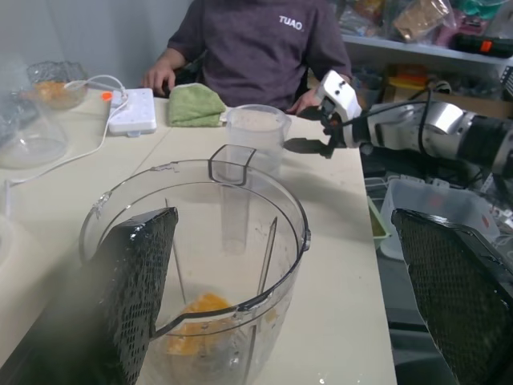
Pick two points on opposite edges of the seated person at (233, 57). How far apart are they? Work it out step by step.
Real size ~ 63.2 cm
Edge pixels: (159, 57), (349, 57)
Apparent size = 349 - 159 = 190 px
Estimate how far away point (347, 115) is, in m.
0.45
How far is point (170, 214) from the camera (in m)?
0.10
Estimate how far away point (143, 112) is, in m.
0.65
